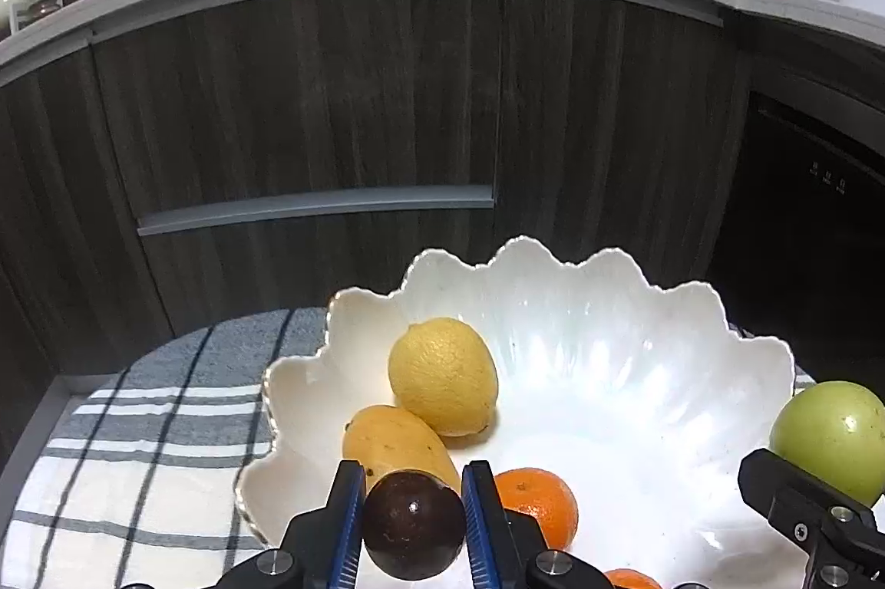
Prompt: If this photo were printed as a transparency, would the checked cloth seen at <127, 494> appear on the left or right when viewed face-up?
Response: left

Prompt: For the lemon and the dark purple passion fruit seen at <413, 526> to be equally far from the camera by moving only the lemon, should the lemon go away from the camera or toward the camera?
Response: toward the camera

